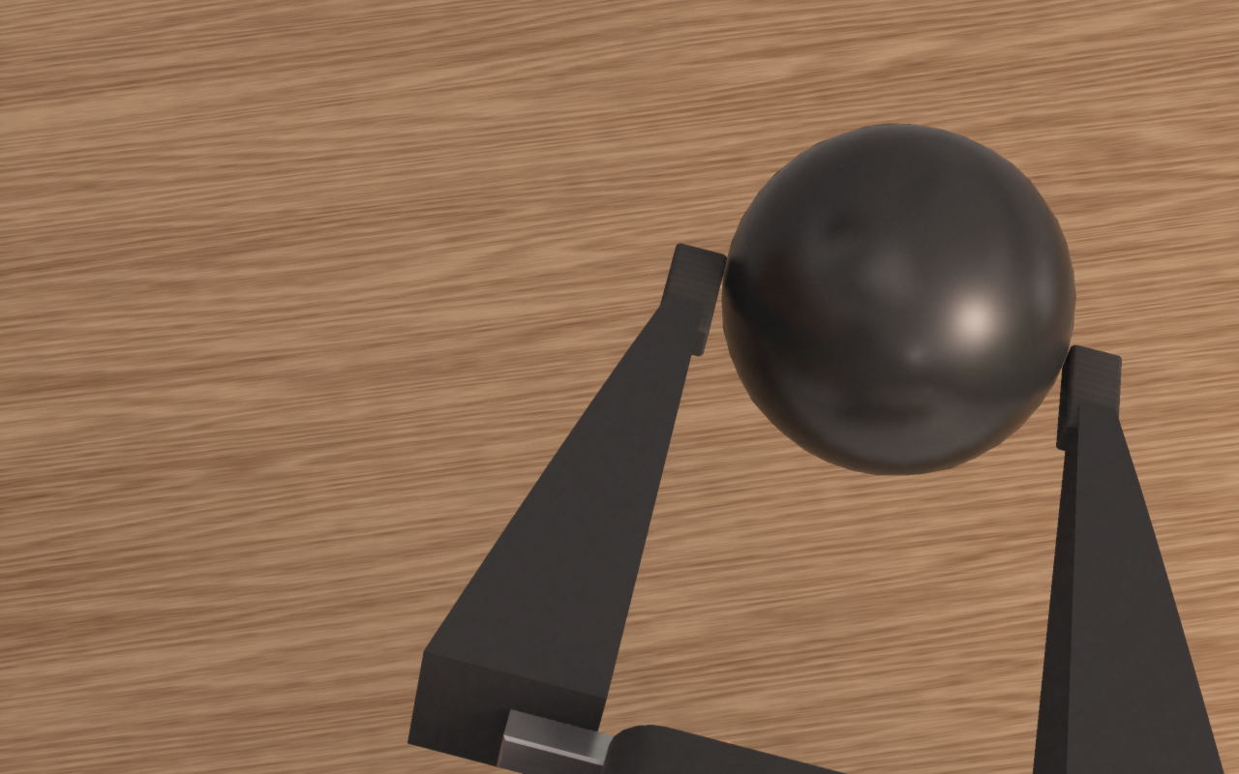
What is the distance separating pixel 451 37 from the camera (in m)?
2.569

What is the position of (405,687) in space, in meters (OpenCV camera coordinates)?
(-0.181, 0.253, 1.973)

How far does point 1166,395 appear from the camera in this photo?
213.3 cm

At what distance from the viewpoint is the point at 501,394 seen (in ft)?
7.206

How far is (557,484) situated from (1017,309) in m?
0.092

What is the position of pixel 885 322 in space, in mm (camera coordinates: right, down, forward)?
(47, -11, 412)

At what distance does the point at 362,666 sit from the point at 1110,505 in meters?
1.628

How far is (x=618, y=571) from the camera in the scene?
373 mm

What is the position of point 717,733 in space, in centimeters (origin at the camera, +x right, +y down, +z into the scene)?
(8.0, 28.4, 191.8)

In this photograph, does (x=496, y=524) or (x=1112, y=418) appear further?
(x=496, y=524)

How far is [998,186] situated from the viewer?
423 mm

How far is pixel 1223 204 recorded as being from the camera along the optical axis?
229.8cm

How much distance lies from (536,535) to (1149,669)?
0.332 feet

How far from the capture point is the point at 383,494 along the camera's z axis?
2122 mm

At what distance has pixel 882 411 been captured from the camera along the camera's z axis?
1.376 feet

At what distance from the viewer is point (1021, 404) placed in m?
0.428

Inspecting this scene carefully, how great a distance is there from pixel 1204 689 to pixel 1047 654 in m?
1.582

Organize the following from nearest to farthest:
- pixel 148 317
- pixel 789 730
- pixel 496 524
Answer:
pixel 789 730 < pixel 496 524 < pixel 148 317

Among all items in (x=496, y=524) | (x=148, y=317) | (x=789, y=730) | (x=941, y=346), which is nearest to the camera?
(x=941, y=346)

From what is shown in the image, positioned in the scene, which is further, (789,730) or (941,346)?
(789,730)

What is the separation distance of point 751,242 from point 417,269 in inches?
75.02

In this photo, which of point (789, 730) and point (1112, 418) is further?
point (789, 730)

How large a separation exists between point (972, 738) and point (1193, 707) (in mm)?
1553
